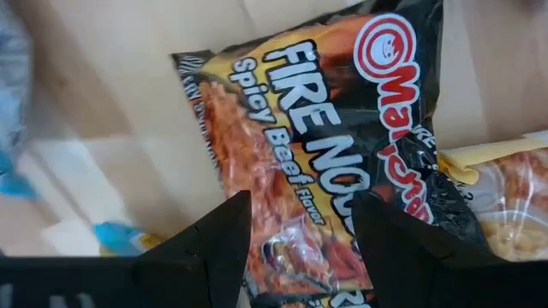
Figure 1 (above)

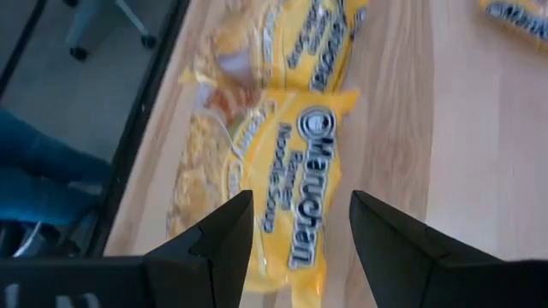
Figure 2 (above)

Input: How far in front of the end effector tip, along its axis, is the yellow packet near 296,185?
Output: 5.9 centimetres
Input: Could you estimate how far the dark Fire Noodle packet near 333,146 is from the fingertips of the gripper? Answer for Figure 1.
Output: 2.5 centimetres
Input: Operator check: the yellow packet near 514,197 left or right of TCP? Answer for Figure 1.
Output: right
